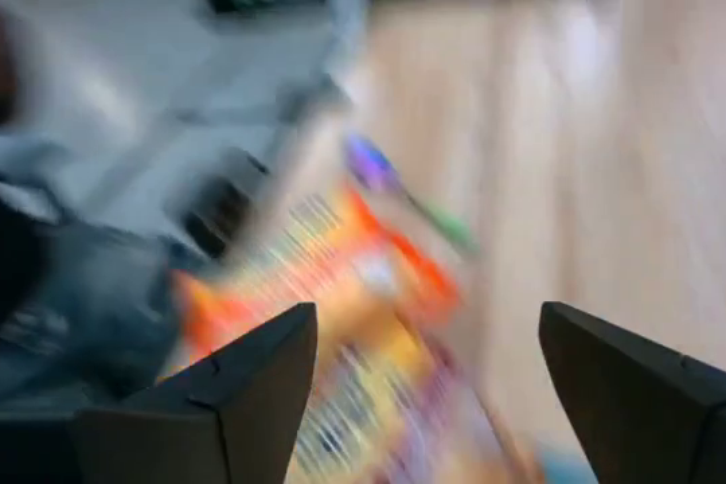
* **measured fingertip distance to the orange packet at (316, 291):** 13.1 cm.
